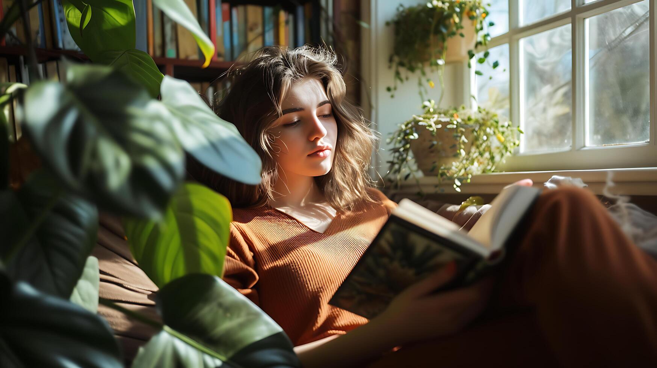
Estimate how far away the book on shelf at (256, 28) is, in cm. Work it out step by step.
Edges: (255, 5), (254, 51)
Actual span ≈ 19.6 cm
Span in the image = √((255 - 254)² + (51 - 5)²) = 46 px
Focal length ≈ 520 px
Depth = focal length · actual span / span in the image = 520 · 19.6 / 46 = 221.6 cm
